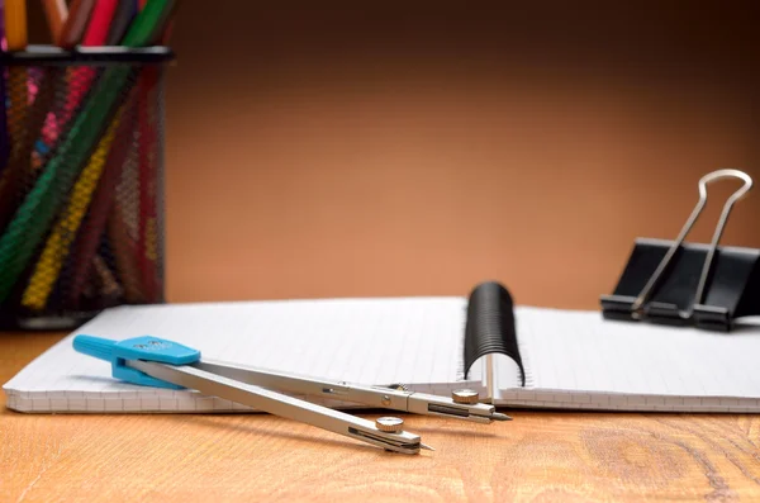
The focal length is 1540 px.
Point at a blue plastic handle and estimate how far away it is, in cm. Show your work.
Location: (137, 354)
Edge pixels: (74, 347), (198, 360)
Size in pixels = sqrt((198 - 74)**2 + (360 - 347)**2) = 125 px
Real size ~ 3.8 cm
Distance = focal length * real size / size in pixels = 1540 * 3.8 / 125 = 46.8 cm
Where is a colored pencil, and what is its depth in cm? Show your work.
Location: (101, 207)
Edge pixels: (69, 305), (134, 90)
Size in pixels = sqrt((134 - 69)**2 + (305 - 90)**2) = 225 px
Real size ~ 8.2 cm
Distance = focal length * real size / size in pixels = 1540 * 8.2 / 225 = 56.1 cm
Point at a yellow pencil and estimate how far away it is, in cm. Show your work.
Location: (67, 226)
Edge pixels: (29, 307), (120, 109)
Size in pixels = sqrt((120 - 29)**2 + (307 - 109)**2) = 218 px
Real size ~ 7.9 cm
Distance = focal length * real size / size in pixels = 1540 * 7.9 / 218 = 55.8 cm
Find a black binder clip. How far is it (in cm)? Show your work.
Location: (689, 275)
Edge pixels: (606, 318), (759, 250)
Size in pixels = sqrt((759 - 606)**2 + (318 - 250)**2) = 167 px
Real size ~ 6.0 cm
Distance = focal length * real size / size in pixels = 1540 * 6.0 / 167 = 55.3 cm
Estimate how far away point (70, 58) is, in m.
0.550
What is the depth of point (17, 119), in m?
0.560
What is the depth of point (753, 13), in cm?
74.0
